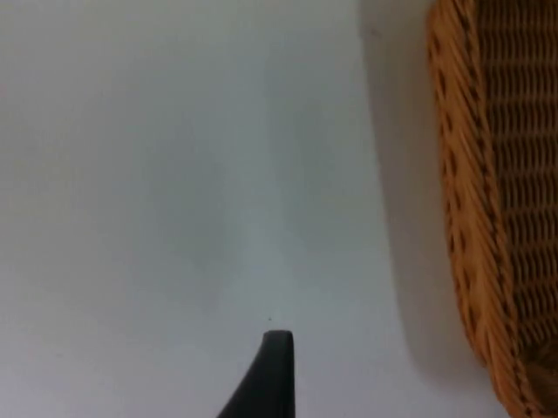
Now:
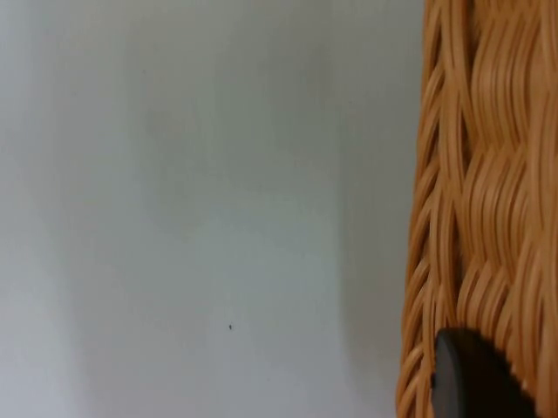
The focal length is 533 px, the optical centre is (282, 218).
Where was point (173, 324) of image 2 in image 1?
[222, 310]
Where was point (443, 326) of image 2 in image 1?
moved
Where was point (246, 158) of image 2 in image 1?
[276, 187]
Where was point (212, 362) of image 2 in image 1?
[253, 344]
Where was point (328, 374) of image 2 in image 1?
[351, 365]
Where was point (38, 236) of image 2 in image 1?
[130, 239]
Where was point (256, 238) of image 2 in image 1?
[286, 247]
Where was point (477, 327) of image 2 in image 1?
moved
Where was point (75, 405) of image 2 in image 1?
[151, 366]
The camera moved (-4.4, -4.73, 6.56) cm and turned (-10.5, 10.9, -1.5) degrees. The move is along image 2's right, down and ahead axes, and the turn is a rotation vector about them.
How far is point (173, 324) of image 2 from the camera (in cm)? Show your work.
In image 1: (222, 310)
Lens distortion: small
With the camera's turn undone = (222, 310) rotated by (10.5, -10.9, 1.5) degrees = (116, 210)
Disparity in y = 210 − 324 = -114 px
Pixels from centre = 210 − 218 = -8 px
Depth = (focal length × move down − pixels from centre × move ahead) ÷ disparity = (533 × (-4.73) − (-8) × 6.56) ÷ (-114) = (-2521.09 − (-52.48)) ÷ (-114) = -2468.61 ÷ (-114) = 21.7 cm
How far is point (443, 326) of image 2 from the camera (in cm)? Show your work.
In image 1: it moved, so can't triangulate
Depth ≈ 14.6 cm
